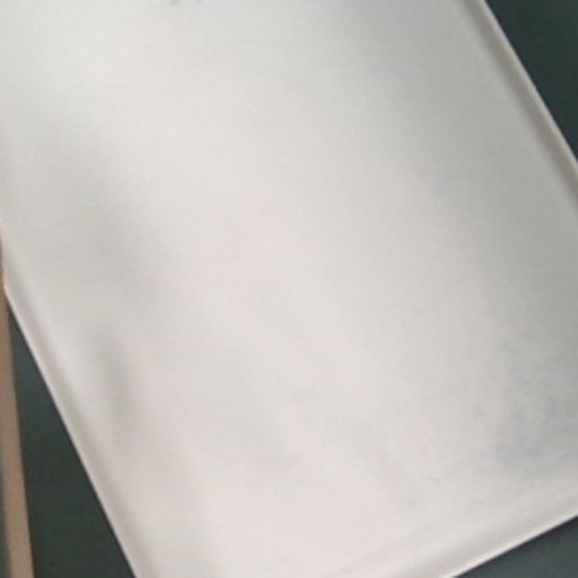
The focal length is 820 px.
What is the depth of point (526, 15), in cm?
40.4
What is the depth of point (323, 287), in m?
0.402
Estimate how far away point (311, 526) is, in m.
0.391
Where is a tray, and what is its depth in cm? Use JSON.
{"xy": [351, 338], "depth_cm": 39.8}
